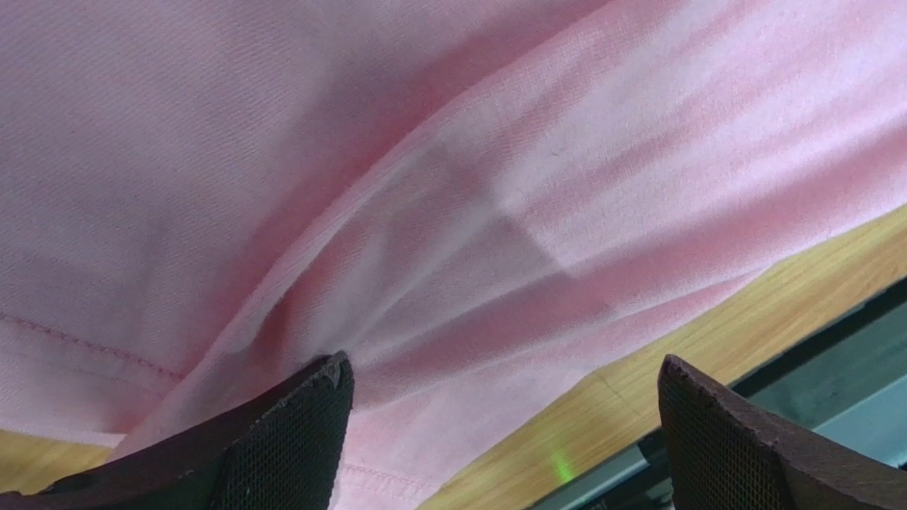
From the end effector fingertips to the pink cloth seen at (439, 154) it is 2.3 in.
